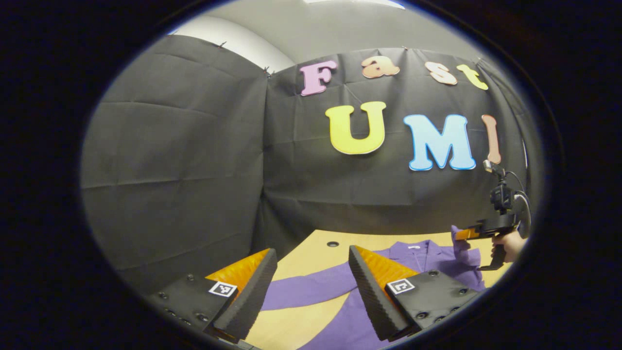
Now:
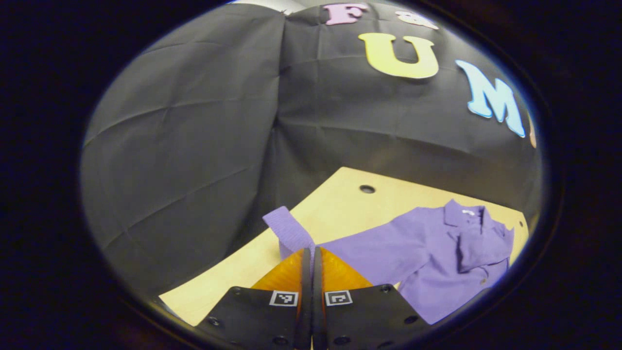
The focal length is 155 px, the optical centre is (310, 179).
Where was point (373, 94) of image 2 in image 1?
[333, 173]
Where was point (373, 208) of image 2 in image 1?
[336, 256]
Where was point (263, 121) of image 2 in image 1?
[252, 194]
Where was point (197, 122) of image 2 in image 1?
[204, 194]
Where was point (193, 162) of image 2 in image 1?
[202, 225]
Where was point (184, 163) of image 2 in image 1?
[196, 225]
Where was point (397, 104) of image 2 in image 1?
[351, 179]
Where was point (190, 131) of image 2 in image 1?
[200, 201]
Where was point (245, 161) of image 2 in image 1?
[240, 226]
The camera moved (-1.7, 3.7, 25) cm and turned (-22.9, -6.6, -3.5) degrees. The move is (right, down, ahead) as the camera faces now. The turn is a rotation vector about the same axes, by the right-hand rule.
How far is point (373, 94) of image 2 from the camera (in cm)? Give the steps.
Same point in image 1: (333, 173)
Lens distortion: too large to triangulate
Depth ≈ 49.9 cm
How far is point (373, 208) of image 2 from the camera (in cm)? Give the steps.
Same point in image 1: (336, 256)
Lens distortion: too large to triangulate
Depth ≈ 40.6 cm
